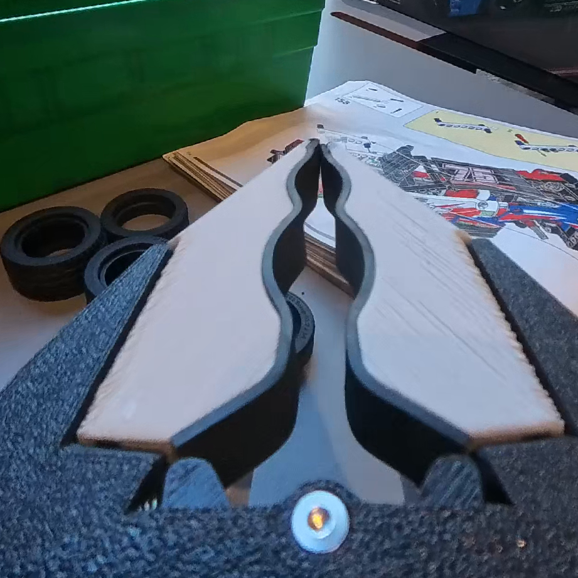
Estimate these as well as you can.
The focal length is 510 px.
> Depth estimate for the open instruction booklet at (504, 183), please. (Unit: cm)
27.0cm
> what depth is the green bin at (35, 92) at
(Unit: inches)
9.6in
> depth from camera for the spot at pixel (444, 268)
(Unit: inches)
3.5in
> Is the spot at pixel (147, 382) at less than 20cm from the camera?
yes
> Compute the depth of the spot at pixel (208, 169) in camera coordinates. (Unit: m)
0.291m
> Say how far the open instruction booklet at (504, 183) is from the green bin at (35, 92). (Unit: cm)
25.1cm
